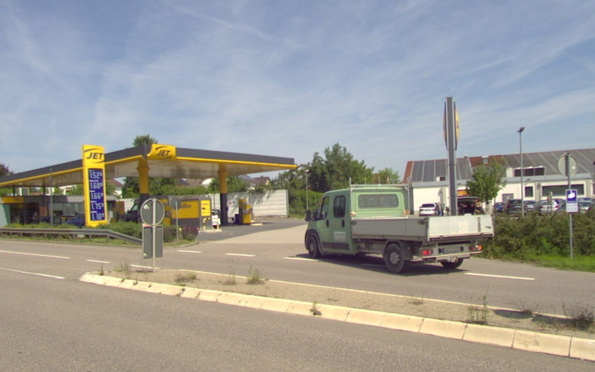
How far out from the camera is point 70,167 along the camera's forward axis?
37018 mm

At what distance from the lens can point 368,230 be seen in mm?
11758

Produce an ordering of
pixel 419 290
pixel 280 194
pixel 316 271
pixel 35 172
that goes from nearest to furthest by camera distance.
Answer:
pixel 419 290 < pixel 316 271 < pixel 35 172 < pixel 280 194

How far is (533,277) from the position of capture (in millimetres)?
10185

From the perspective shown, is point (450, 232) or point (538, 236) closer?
point (450, 232)

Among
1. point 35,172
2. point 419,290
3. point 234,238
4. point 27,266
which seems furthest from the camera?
point 35,172

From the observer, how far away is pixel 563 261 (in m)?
12.4

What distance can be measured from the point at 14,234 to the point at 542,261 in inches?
1300

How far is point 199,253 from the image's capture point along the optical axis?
17779 mm

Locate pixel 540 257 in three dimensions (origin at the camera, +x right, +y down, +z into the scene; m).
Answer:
(6.80, 1.95, 12.85)

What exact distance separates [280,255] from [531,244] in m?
8.03

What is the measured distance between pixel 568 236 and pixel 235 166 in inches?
1084

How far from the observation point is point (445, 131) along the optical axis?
1948cm

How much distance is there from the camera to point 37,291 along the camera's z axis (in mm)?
9039

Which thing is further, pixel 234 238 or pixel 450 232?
pixel 234 238

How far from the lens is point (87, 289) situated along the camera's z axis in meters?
9.15

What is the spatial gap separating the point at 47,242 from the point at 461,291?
89.1 feet

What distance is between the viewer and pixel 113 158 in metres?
33.0

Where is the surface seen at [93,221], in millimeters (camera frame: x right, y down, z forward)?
(-13580, 2304, 29632)

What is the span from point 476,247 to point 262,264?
19.9ft

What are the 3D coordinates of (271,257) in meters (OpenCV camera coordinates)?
(-0.90, 2.41, 15.57)

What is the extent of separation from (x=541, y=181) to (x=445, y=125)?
45.7 metres

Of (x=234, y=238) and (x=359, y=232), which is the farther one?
(x=234, y=238)
